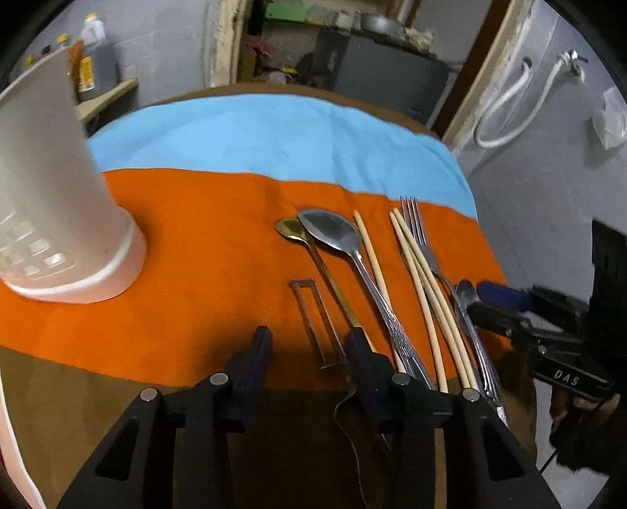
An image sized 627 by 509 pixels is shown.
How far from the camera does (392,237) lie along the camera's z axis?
0.178 metres

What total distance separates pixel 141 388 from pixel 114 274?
0.063m

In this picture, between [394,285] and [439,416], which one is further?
[394,285]

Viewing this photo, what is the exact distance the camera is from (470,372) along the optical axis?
122mm

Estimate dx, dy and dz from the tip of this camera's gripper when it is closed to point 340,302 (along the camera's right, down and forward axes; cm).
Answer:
(1.8, -1.8, 0.7)

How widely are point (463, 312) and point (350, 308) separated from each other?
0.092m

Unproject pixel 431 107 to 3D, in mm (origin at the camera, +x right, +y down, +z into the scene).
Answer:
(562, -767, 814)

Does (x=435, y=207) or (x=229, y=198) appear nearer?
(x=229, y=198)

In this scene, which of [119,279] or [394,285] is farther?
[394,285]

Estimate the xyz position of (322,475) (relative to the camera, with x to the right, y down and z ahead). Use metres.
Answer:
(0.006, 0.098, 0.086)

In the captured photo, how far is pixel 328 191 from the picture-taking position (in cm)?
18.5

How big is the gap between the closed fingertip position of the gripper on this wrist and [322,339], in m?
0.008

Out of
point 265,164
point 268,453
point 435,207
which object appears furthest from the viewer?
point 435,207

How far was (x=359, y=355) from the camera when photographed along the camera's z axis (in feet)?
0.306

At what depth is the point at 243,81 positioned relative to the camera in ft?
3.332

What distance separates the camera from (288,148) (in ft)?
0.641

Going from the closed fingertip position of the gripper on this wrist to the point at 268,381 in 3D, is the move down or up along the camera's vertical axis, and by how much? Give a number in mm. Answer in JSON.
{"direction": "down", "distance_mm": 19}

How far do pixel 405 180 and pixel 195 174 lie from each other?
0.635 ft

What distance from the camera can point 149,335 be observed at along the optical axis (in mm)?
106

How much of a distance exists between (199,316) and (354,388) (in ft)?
0.296

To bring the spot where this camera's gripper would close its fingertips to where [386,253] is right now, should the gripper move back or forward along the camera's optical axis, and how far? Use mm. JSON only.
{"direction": "forward", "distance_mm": 36}

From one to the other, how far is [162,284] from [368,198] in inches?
6.64

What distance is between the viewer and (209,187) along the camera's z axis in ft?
0.524

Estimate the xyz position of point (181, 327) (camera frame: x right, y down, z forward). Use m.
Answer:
(-0.068, 0.029, 0.113)

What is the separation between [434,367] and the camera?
0.420 ft

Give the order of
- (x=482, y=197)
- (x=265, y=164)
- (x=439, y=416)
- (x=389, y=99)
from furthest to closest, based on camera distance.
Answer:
(x=389, y=99), (x=482, y=197), (x=265, y=164), (x=439, y=416)

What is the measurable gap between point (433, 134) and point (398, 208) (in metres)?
0.228
